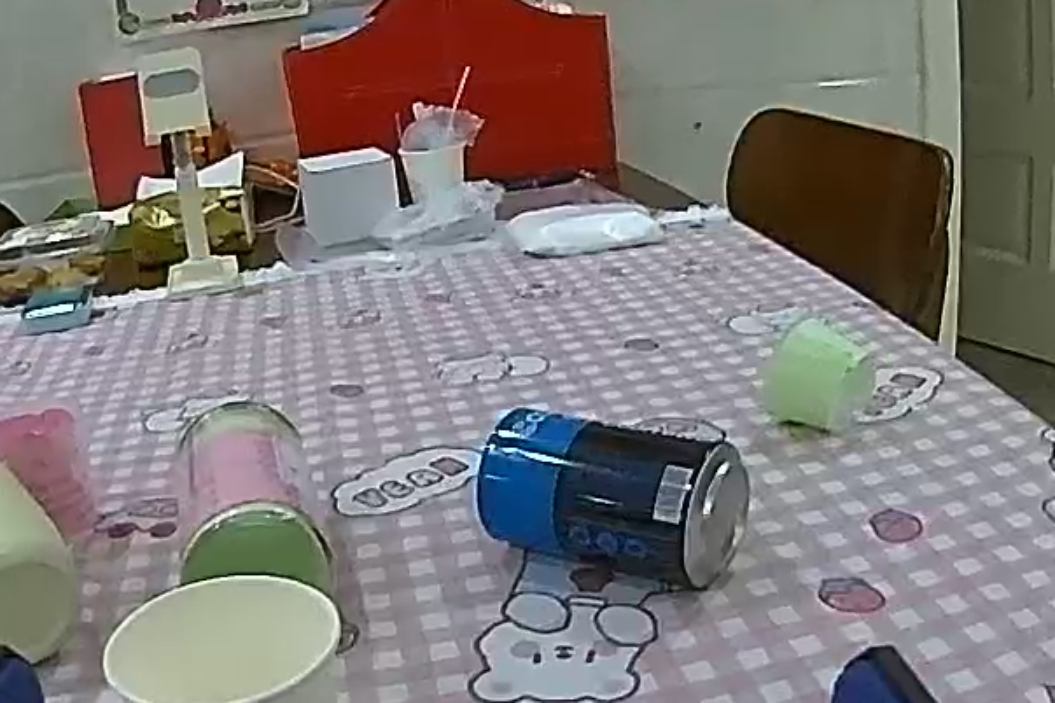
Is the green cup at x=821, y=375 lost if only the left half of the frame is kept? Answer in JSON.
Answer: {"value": "yes"}
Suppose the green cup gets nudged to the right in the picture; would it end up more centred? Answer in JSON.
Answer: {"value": "no"}
